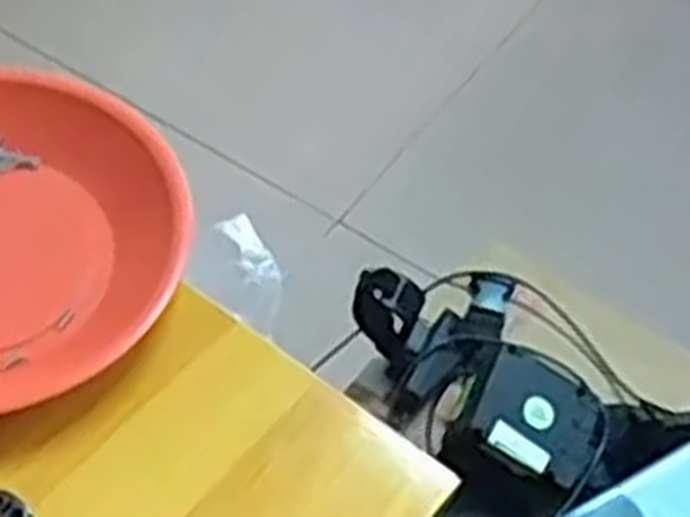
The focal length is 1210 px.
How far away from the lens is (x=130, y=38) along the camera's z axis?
2.167 m

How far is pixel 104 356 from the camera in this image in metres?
0.513

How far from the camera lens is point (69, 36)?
7.031ft

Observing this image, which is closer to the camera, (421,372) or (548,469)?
(548,469)

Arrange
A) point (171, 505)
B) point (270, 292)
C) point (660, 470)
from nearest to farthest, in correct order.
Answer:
point (171, 505), point (660, 470), point (270, 292)

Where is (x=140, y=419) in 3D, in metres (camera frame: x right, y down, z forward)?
(-0.084, 0.066, 0.494)

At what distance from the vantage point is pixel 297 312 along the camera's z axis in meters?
1.053

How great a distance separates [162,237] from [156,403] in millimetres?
85

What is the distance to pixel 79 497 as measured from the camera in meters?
0.481

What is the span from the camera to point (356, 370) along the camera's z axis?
0.873m

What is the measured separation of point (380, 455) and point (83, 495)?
4.82 inches

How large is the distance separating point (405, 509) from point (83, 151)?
0.765ft

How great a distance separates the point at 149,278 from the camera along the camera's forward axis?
53.5 cm

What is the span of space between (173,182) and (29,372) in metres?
0.112

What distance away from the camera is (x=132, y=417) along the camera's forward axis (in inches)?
19.46

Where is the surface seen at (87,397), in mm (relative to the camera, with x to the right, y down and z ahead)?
(-108, 58, 501)

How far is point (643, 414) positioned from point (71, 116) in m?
0.448

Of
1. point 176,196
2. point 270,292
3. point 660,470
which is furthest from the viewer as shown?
point 270,292

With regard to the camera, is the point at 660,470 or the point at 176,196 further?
the point at 660,470

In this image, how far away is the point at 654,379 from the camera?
0.897m

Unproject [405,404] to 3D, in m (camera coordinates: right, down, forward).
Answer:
(0.040, 0.099, 0.822)

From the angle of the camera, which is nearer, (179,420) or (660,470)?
(179,420)

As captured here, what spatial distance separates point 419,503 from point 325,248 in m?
0.771
